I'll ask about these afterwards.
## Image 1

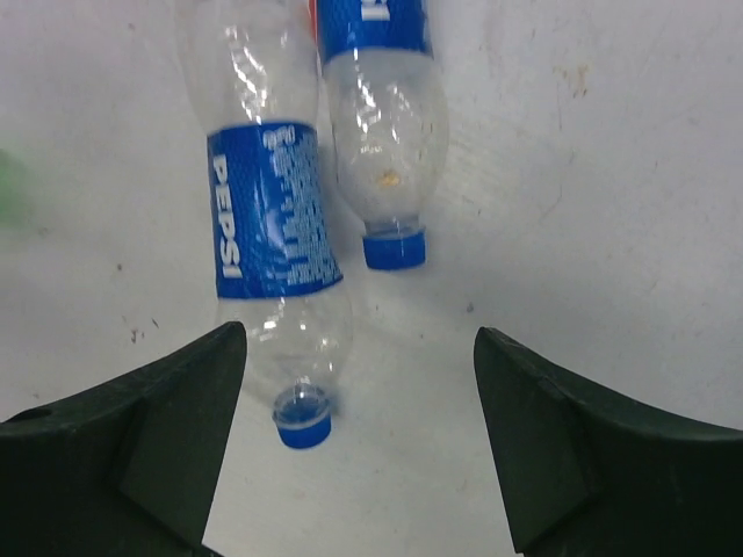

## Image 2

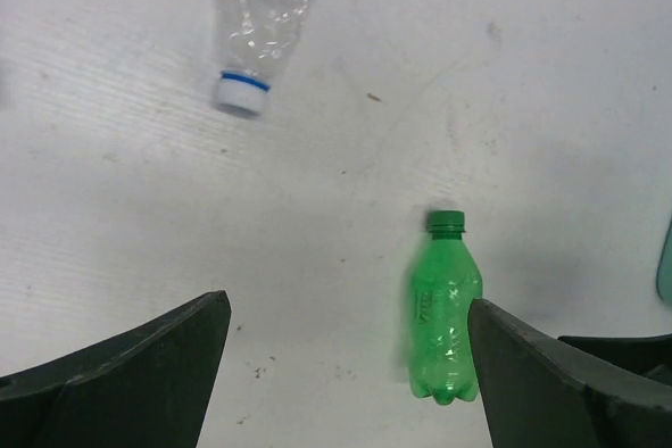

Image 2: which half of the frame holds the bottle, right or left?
Right
